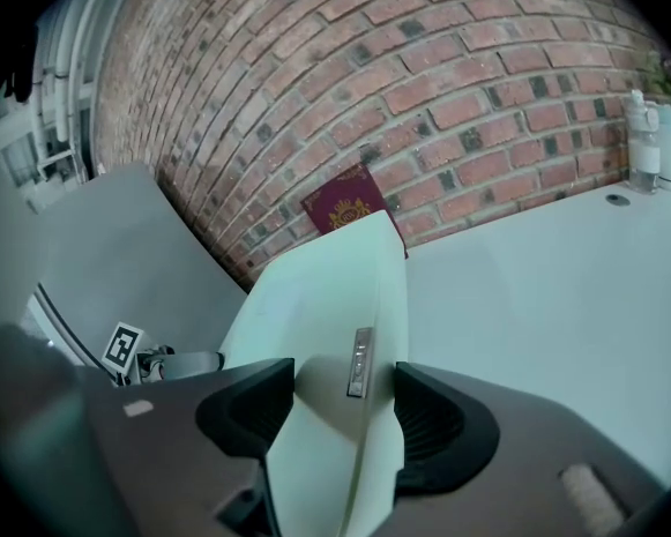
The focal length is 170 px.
Question: Tell me the distance from the camera to point (336,113).
Answer: Point (336,113) sits about 27.1 cm away.

Question: In terms of depth, which comes first from the camera: point (463,213) or the folder at pixel (330,320)?
Answer: The nearer one is the folder at pixel (330,320).

Question: Tell me the distance from the viewpoint to point (419,282).
Answer: Roughly 31.5 cm.

Question: Tell me the distance from the camera to point (360,345).
Answer: About 8.4 cm from the camera.

Question: Straight-line distance, point (463,213) to the folder at pixel (330,320)?
Answer: I get 36.6 cm.

Question: distance between point (342,409) and point (336,113)?
Answer: I get 41.4 cm.

Question: Work out how far point (348,337) is from the camera's viewpoint.
Answer: Close to 9.1 cm.

